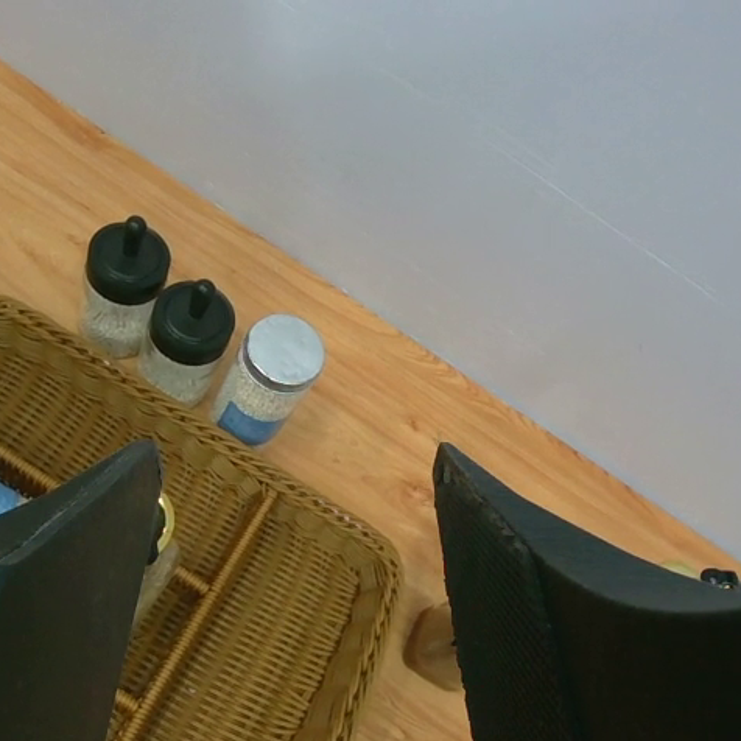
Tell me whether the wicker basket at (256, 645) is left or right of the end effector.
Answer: left
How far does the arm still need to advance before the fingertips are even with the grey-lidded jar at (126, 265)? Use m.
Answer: 0.298 metres
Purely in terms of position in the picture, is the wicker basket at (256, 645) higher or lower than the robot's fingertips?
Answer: lower
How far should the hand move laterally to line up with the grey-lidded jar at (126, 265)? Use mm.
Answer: 136 millimetres to the left
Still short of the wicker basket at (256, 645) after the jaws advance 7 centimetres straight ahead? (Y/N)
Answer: Y
